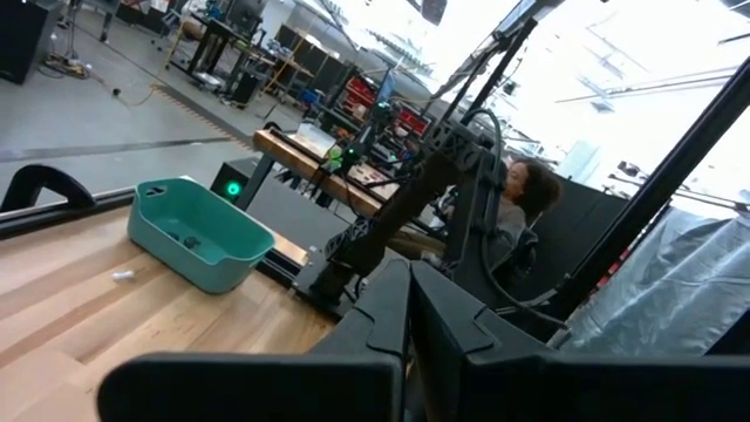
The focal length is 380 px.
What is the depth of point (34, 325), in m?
0.374
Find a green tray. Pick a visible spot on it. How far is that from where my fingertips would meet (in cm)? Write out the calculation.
Where the fingertips would meet: at (412, 280), depth ≈ 11.0 cm
Green tray: at (193, 230), depth ≈ 67.1 cm
Forward = object depth - fingertip depth = 67.1 - 11.0 = 56.1 cm
Right of the fingertips ≈ -33.6 cm
Down from the fingertips ≈ 1.0 cm
Straight-line distance = sqrt(forward^2 + right^2 + down^2) = sqrt(56.1^2 + (-33.6)^2 + 1.0^2) = 65.4 cm
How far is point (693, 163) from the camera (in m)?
0.590
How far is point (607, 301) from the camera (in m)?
2.666
